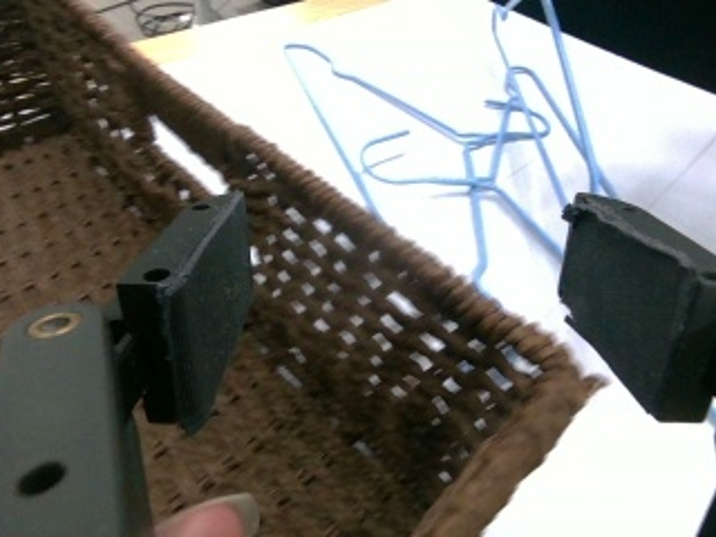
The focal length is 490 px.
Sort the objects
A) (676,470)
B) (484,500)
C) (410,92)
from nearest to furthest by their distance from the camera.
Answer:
(484,500) < (676,470) < (410,92)

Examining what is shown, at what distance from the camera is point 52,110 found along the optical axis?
13.89 inches

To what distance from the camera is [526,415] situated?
107 mm

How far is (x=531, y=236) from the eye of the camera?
0.327 m

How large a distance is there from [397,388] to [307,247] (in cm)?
6.1

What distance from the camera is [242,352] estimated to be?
0.245m

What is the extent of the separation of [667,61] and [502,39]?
37.1cm

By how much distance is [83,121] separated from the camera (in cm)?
31.4

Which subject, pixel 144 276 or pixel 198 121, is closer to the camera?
pixel 144 276

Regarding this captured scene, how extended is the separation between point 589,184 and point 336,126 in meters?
0.206

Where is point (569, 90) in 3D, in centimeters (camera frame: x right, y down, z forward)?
(21.0, -17.7, 47.3)

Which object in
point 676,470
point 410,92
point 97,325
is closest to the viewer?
point 97,325

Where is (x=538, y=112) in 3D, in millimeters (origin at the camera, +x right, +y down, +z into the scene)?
(166, -143, 439)

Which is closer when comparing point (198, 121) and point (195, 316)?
point (195, 316)

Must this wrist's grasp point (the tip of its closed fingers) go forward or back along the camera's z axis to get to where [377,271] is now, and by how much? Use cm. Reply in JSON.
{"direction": "forward", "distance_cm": 4.8}

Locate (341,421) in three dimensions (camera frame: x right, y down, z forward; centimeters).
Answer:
(-0.8, 7.0, 22.3)

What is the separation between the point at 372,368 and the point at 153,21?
7.077 ft

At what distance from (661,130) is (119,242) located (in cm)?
46.0

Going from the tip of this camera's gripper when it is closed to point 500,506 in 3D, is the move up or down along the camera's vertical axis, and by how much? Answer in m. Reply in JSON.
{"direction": "down", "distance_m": 0.052}

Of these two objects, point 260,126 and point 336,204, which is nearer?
point 336,204

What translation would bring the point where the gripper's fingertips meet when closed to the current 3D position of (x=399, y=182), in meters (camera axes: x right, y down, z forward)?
(0.022, -0.058, 0.247)

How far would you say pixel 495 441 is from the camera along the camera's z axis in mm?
105

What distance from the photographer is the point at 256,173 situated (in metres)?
0.186

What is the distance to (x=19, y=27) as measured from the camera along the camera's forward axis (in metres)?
0.313

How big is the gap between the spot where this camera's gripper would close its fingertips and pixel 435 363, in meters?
0.059

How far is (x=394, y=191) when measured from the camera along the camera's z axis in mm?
347
